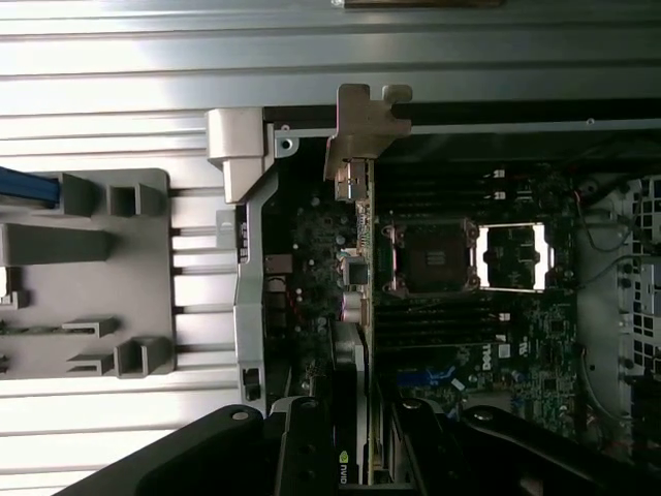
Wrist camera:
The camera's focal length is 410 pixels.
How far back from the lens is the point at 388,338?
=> around 0.393 metres
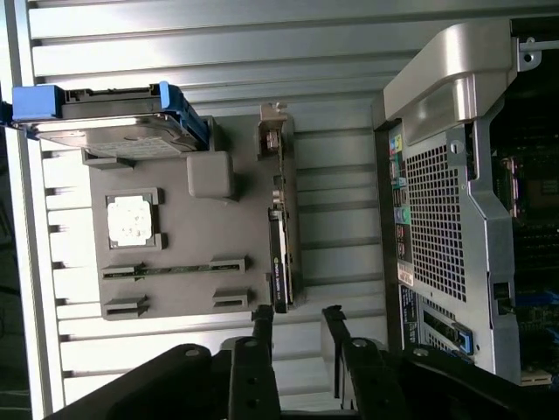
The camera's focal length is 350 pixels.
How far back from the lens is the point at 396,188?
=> around 0.342 metres
